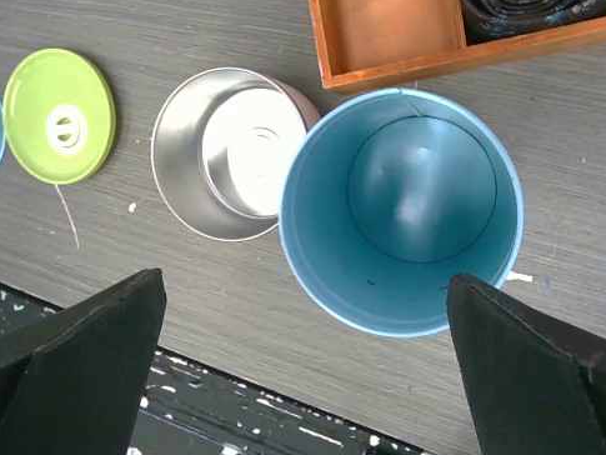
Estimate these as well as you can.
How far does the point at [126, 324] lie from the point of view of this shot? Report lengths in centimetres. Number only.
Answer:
12.2
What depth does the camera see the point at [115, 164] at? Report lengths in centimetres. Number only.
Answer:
42.7
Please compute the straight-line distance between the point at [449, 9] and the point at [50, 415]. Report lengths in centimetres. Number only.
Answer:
33.3
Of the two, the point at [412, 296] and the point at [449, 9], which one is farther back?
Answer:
point at [449, 9]
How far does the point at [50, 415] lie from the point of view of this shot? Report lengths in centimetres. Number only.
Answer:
8.8
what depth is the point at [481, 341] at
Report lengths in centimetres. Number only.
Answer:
11.6
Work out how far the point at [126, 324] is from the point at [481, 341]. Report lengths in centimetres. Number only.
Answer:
8.6
